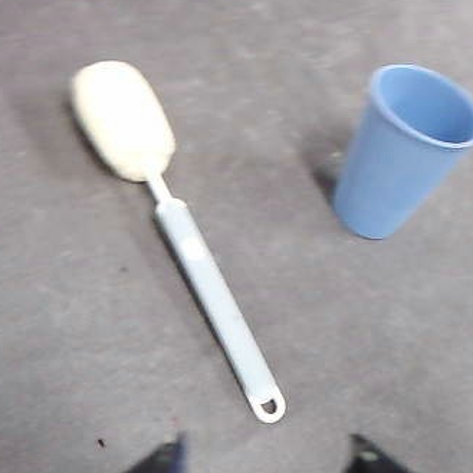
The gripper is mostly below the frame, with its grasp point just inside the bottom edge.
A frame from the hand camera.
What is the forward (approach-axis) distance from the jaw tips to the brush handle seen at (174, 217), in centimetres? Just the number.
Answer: 30.4
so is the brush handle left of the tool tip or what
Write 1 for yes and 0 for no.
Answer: 1
